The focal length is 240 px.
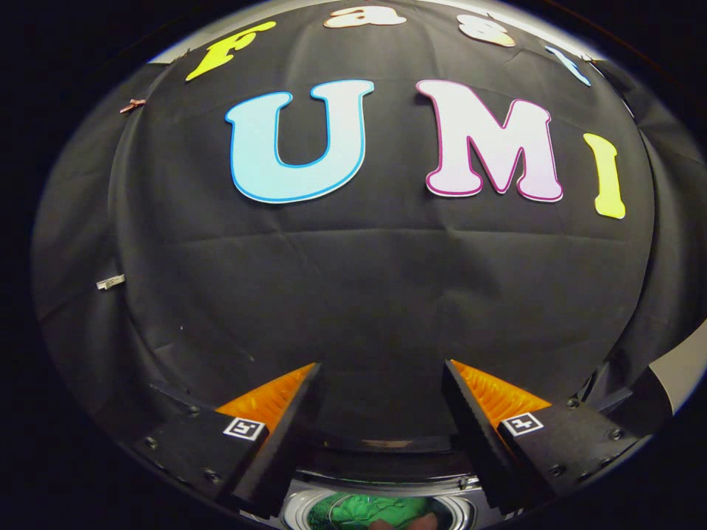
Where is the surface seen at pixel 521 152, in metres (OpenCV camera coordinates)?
(0.352, -0.292, 0.377)

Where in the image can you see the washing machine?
(385,460)

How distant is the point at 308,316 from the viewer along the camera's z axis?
1.706ft

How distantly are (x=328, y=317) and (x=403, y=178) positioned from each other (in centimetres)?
36.4

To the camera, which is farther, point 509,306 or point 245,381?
point 245,381

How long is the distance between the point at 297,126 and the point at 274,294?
41.1cm

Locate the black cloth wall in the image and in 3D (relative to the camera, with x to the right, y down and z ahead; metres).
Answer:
(378, 294), at (0.050, 0.071, 0.493)

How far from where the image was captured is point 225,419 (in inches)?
2.70

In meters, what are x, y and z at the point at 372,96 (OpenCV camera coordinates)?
(0.023, -0.398, 0.377)

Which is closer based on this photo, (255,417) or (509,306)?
(255,417)

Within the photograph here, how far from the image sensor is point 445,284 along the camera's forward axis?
47.4 centimetres

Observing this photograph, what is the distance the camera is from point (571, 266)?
1.415 feet

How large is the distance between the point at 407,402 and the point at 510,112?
91.6 cm

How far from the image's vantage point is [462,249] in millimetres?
450

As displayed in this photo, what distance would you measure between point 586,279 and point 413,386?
607 millimetres

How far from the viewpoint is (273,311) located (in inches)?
20.59

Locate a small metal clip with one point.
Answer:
(110, 282)

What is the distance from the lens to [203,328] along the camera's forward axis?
563 millimetres

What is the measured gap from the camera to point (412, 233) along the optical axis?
0.452 metres

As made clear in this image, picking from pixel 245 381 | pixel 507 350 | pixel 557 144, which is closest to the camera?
pixel 557 144
